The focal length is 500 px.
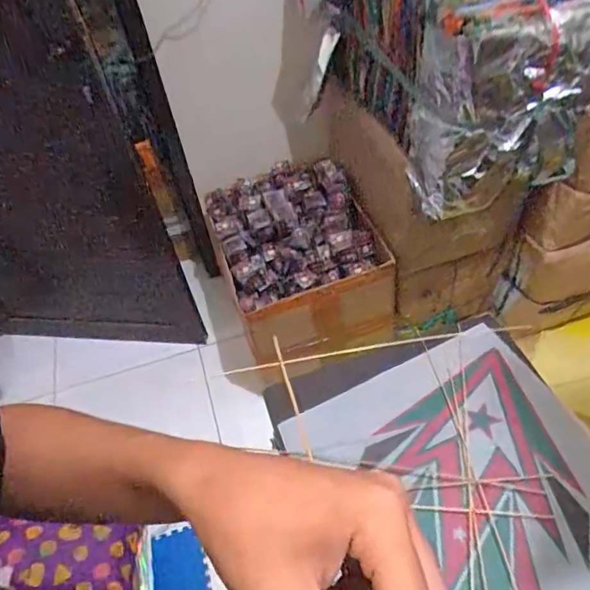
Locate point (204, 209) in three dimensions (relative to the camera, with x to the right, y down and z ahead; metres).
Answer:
(-0.283, -0.268, 1.613)

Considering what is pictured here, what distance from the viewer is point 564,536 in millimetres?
580

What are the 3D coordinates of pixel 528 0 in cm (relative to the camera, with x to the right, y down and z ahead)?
(40.1, -50.5, 88.9)

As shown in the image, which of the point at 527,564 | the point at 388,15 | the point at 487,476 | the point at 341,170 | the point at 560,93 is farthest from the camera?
the point at 341,170

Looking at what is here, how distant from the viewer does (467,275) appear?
1.474m

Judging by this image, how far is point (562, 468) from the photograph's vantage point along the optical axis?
0.632 metres

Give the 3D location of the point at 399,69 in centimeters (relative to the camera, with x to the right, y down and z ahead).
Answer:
(23.4, -50.1, 114.9)

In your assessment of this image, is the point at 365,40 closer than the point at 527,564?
No

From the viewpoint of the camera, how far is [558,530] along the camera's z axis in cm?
58.5

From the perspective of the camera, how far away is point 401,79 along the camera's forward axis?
114.7 cm

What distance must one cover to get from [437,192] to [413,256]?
321 mm

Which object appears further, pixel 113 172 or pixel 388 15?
pixel 113 172

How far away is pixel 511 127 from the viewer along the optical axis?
38.46 inches

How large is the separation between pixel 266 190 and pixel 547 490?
1187 millimetres

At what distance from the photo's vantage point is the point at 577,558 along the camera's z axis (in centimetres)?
56.2

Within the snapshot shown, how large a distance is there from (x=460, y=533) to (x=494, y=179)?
2.518ft

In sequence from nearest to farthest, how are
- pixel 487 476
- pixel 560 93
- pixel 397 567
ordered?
pixel 397 567 < pixel 487 476 < pixel 560 93

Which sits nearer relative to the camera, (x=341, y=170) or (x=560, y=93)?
(x=560, y=93)

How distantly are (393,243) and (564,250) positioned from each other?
1.589ft

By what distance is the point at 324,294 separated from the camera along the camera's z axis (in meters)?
1.339

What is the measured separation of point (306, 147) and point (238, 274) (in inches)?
18.87

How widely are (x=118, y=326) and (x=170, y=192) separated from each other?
1.835 feet

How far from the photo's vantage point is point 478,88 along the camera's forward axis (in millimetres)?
913
